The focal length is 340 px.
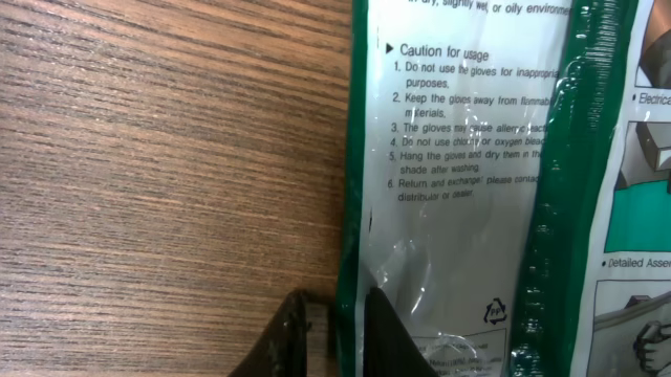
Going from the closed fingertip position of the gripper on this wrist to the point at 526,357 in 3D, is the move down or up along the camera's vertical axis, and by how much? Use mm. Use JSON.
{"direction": "down", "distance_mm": 18}

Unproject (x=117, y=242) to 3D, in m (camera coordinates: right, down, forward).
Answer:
(-0.055, 0.013, 0.086)

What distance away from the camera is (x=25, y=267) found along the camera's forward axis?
0.082 m

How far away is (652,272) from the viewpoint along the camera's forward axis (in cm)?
10.2

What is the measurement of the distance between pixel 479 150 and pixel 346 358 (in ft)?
0.229

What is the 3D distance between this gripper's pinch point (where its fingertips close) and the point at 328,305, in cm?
0.6

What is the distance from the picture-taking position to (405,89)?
0.279 feet

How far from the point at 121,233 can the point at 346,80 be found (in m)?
0.070

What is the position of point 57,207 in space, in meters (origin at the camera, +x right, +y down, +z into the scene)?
(-0.067, 0.004, 0.081)

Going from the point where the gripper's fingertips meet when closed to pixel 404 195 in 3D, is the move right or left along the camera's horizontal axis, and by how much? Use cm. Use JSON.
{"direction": "right", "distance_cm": 1.9}

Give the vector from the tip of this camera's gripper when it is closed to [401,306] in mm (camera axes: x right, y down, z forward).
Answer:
(19, -1, 1)

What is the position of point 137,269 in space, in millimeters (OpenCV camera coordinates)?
(-52, 21, 88)

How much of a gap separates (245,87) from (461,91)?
0.055m

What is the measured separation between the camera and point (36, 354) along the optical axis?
0.283ft

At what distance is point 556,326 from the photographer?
0.102 m

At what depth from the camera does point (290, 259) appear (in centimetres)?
9.6

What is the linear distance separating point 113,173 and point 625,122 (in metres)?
0.135

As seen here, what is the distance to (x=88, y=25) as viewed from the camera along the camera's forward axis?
7.6cm

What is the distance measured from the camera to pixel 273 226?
9.3 cm

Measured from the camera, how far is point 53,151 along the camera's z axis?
7.9 centimetres

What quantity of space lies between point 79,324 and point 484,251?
4.35 inches

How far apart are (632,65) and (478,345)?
88mm
